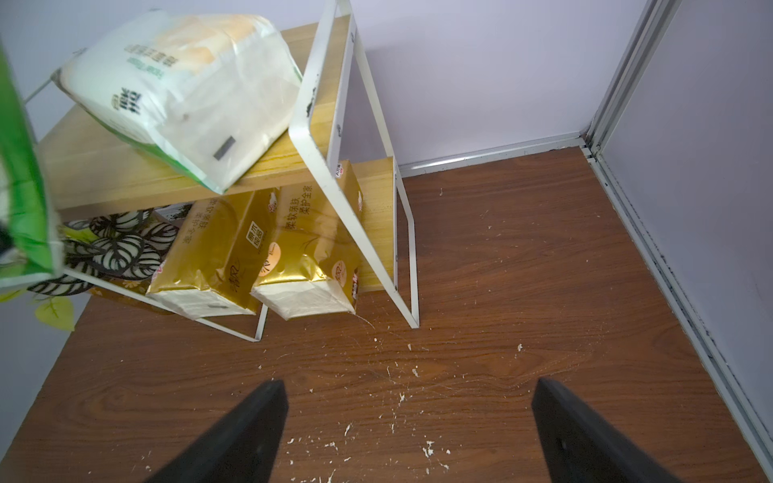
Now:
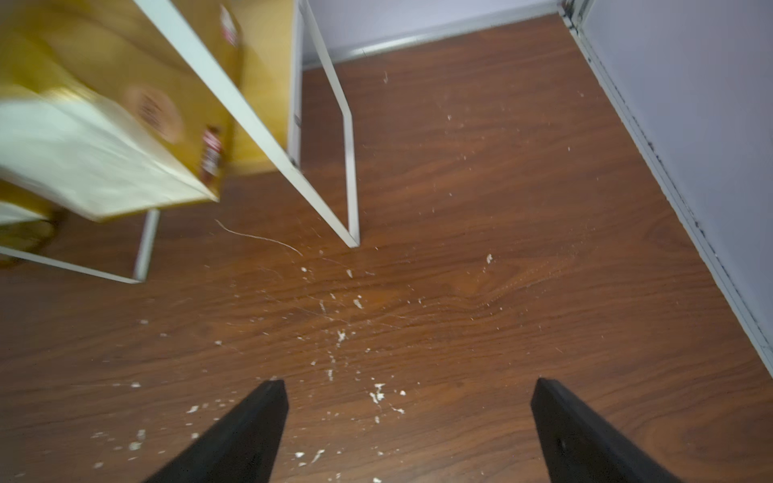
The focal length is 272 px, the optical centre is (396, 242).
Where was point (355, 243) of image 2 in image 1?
[416, 324]
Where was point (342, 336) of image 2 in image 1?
[402, 397]
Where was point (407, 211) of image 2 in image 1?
[454, 301]
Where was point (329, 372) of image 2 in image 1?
[391, 426]
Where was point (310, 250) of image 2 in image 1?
[380, 325]
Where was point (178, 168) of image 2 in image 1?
[345, 300]
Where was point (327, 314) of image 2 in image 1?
[391, 378]
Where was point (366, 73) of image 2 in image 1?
[426, 188]
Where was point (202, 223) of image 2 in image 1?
hidden
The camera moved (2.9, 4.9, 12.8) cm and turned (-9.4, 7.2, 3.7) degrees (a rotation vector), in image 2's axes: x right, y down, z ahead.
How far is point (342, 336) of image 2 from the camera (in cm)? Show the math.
Same point in image 1: (402, 397)
Lens distortion: small, but non-square pixels can throw off triangulation
Depth ≈ 30.8 cm
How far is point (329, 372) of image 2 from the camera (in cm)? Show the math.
Same point in image 1: (391, 426)
Lens distortion: small, but non-square pixels can throw off triangulation
Depth ≈ 29.5 cm
